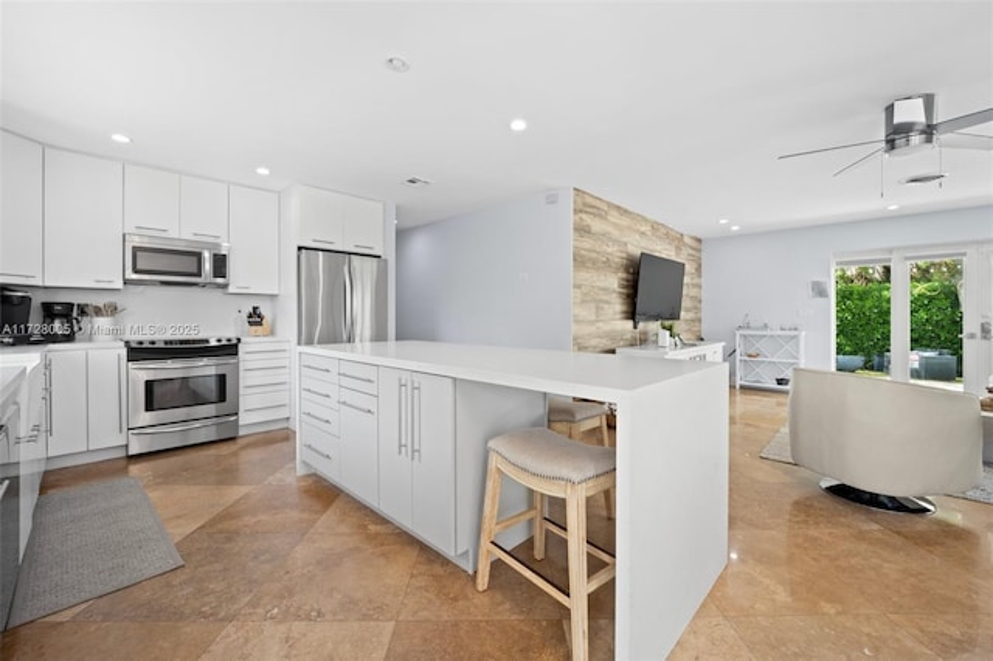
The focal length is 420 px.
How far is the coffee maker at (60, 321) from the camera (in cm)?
318.9
